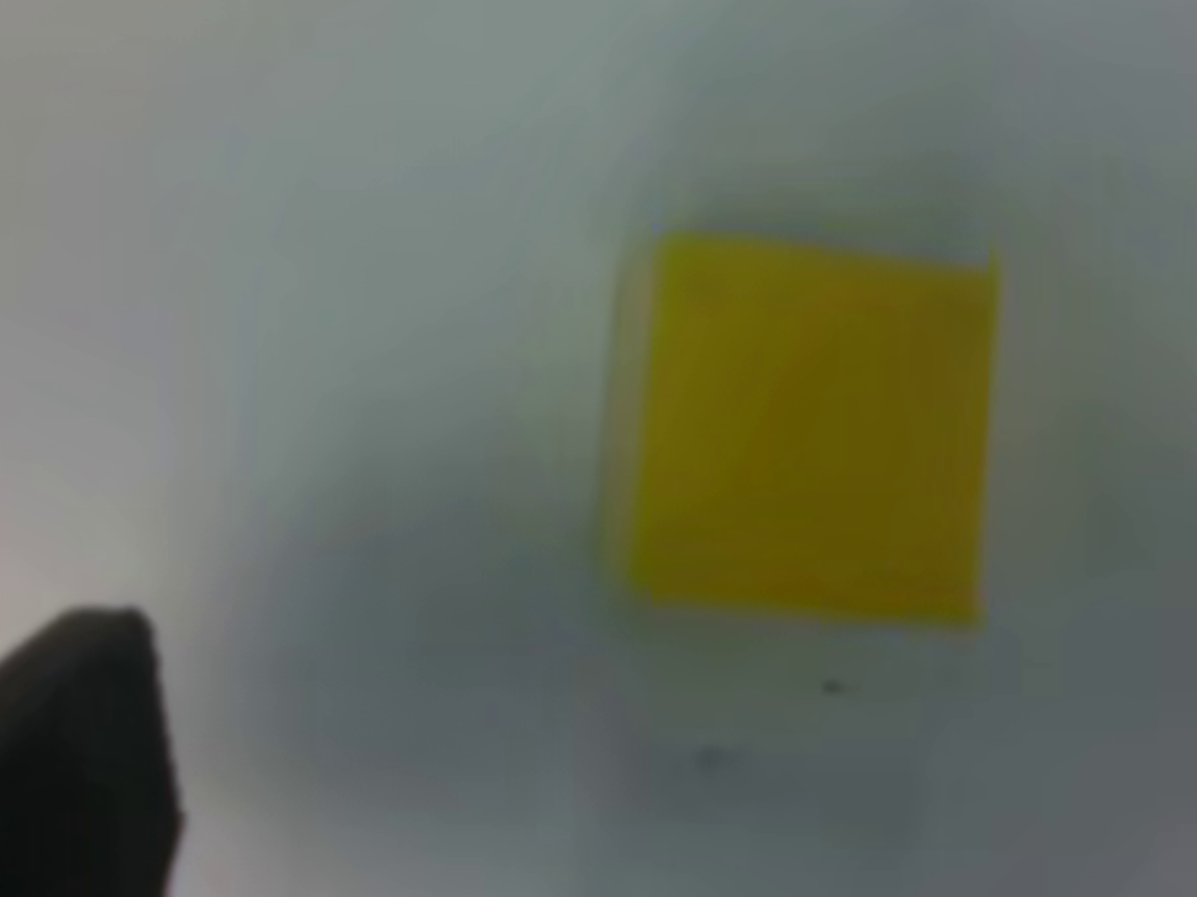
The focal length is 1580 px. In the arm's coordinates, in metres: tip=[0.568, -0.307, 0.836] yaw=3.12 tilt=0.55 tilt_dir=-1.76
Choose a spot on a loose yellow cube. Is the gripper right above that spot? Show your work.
Loose yellow cube: pixel (806, 424)
Where the gripper would land: (619, 612)
Gap right in the picture ≈ 0.017 m
Gap up in the picture ≈ 0.021 m
Picture right, in the arm's axes = (cos(yaw), sin(yaw)) = (cos(3.12), sin(3.12)) = (-1.000, 0.022)
Picture up, in the arm's axes = (-sin(yaw), cos(yaw)) = (-0.022, -1.000)
Move = gap right × picture right + gap up × picture up = 0.017 × (-1.000, 0.022) + 0.021 × (-0.022, -1.000) = (-0.017, -0.021) m
New position = tip + move = (0.568, -0.307) + (-0.017, -0.021) = (0.551, -0.328) m
Distance to move = √((-0.017)² + (-0.021)²) = 0.027 m
Lined up (within 0.02 m)? 0.027 ≥ 0.02, so no
